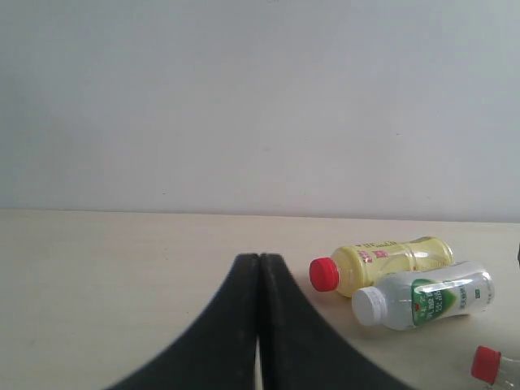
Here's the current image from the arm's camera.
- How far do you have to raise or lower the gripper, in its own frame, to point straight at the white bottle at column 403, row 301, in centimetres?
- In the end effector's frame, the vertical correction needed to align with the white bottle at column 403, row 301 is 20.7 cm down.
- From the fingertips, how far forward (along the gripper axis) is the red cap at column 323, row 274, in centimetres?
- 31.7 cm in the pointing direction.
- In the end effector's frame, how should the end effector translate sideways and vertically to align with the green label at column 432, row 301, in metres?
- To line the gripper up with the green label at column 432, row 301 in its own frame, it should move 0.191 m right and 0.213 m down.
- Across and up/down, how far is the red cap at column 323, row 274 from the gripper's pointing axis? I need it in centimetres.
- The sideways and vertical offset from the gripper's axis to the red cap at column 323, row 274 is 7.8 cm right and 21.2 cm down.
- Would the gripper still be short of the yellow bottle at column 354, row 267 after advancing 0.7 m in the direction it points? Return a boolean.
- False
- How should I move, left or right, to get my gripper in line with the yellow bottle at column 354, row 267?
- The yellow bottle at column 354, row 267? right.
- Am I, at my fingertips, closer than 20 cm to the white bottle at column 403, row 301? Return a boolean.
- False
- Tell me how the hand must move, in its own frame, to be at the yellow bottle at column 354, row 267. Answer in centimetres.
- Move 11.5 cm right, 20.3 cm down and 31.8 cm forward.
